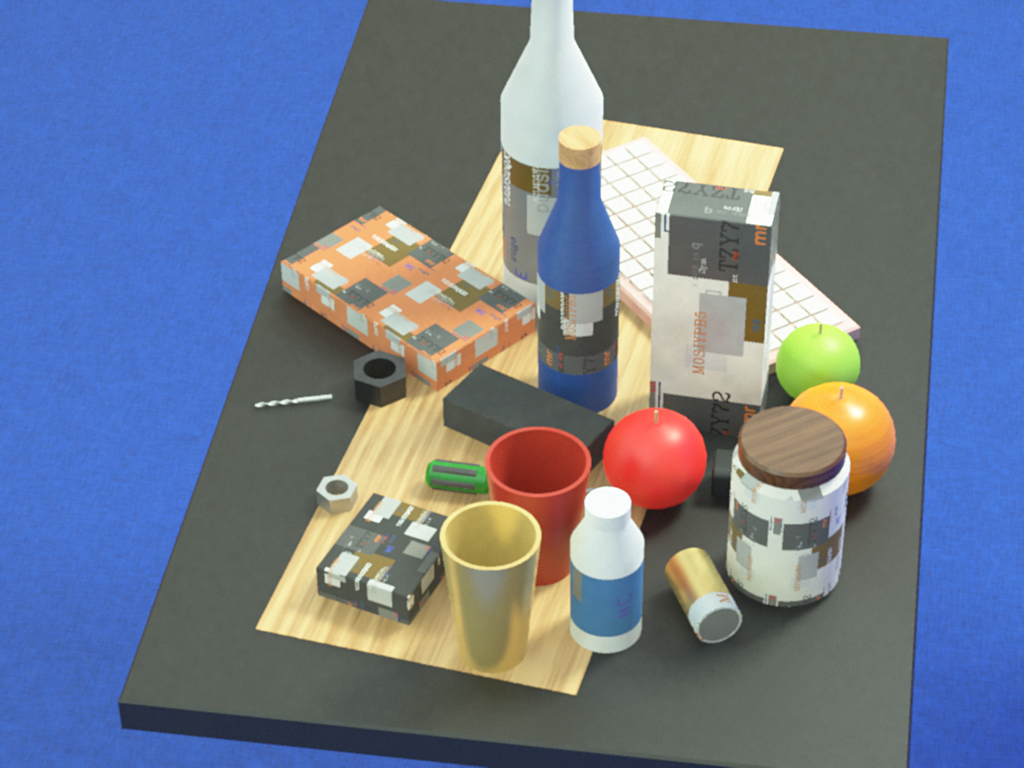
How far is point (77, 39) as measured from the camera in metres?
3.944

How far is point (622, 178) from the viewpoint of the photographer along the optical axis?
2282mm

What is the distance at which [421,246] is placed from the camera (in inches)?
86.23

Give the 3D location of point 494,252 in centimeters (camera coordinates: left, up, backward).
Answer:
(1.4, 10.5, -223.2)

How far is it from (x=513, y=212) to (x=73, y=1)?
2.064 meters

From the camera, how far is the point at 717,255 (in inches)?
76.92

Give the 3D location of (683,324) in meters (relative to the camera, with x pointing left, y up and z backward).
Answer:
(-0.123, 0.043, -1.999)

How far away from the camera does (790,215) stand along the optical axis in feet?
7.440

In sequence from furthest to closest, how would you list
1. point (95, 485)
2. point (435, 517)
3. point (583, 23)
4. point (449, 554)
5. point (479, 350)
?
point (95, 485), point (583, 23), point (479, 350), point (435, 517), point (449, 554)

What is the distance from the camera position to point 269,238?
3578 mm

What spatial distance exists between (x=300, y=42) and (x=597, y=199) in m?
2.023

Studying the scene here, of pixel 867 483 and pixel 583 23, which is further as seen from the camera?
pixel 583 23

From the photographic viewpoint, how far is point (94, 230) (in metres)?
3.594

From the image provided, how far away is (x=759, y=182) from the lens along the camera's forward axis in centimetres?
230.3

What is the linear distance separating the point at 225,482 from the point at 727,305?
1.264ft

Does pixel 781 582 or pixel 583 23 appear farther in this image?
pixel 583 23

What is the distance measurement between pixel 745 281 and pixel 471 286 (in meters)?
0.271
